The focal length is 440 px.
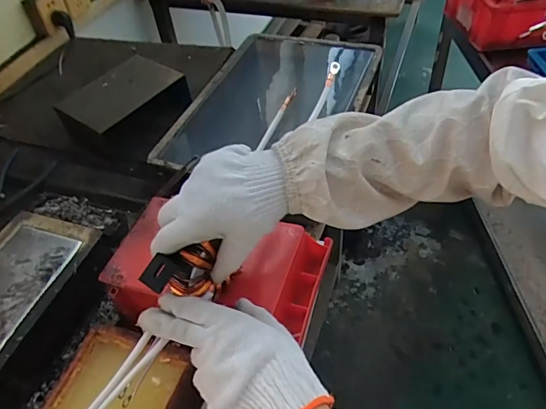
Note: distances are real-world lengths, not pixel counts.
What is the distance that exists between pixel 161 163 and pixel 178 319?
0.361 metres

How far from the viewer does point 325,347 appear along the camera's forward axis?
135.5 cm

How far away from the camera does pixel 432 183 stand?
381 millimetres

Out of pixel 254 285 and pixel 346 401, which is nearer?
pixel 254 285

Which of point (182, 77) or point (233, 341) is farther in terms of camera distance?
point (182, 77)

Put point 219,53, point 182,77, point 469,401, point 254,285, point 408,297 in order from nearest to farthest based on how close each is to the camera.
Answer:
point 254,285 < point 182,77 < point 219,53 < point 469,401 < point 408,297

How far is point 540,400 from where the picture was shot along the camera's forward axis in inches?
47.64

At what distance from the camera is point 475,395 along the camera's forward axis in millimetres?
1259

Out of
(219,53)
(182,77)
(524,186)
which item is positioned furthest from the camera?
(219,53)

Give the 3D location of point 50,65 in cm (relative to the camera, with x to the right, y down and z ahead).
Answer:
(-55.9, -35.0, 110.7)

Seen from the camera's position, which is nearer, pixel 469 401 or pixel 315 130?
pixel 315 130

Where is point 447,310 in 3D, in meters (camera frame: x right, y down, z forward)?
(0.562, 0.341, 1.415)

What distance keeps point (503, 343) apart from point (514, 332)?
5.4cm

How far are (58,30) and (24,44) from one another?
9.2 cm

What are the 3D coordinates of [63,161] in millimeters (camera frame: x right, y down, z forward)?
(-409, -85, 861)

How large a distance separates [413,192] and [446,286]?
1.212 meters

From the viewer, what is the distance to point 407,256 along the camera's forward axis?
1.548m

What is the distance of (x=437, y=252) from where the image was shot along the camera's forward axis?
153.9 cm

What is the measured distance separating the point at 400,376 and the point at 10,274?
1121 mm

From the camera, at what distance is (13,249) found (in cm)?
57.6

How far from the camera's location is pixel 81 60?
112.4 cm

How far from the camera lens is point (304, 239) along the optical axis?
51.3cm

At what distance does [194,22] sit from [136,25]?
0.191m
